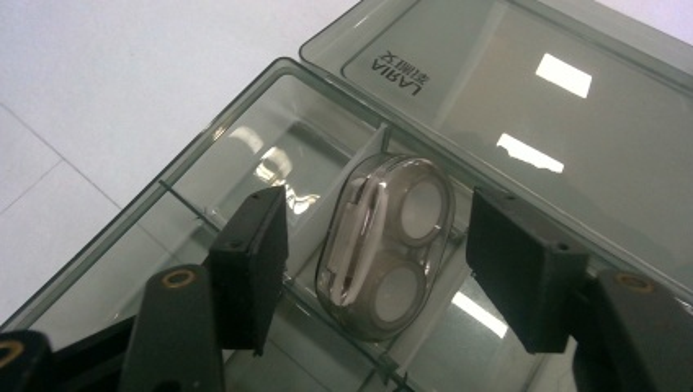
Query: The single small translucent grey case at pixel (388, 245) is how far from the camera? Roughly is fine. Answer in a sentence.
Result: The photo places the single small translucent grey case at pixel (388, 245) at a depth of 0.12 metres.
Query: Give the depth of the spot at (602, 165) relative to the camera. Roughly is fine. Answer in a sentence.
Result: By my estimate, the spot at (602, 165) is 0.16 metres from the camera.
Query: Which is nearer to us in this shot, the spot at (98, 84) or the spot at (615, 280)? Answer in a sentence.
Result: Looking at the spot at (98, 84) and the spot at (615, 280), what sits nearer the lens is the spot at (615, 280).
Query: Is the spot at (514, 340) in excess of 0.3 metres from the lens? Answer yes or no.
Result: no
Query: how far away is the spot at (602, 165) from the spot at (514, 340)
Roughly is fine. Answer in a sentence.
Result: A straight line from the spot at (514, 340) to the spot at (602, 165) would be 0.09 metres long.
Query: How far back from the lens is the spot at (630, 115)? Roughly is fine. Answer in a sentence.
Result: Looking through the camera, the spot at (630, 115) is about 0.17 metres away.
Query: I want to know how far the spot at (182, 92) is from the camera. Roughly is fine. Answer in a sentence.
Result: In this image, the depth of the spot at (182, 92) is roughly 0.18 metres.
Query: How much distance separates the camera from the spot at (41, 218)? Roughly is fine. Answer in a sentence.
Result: Seen from the camera, the spot at (41, 218) lies at a depth of 0.16 metres.
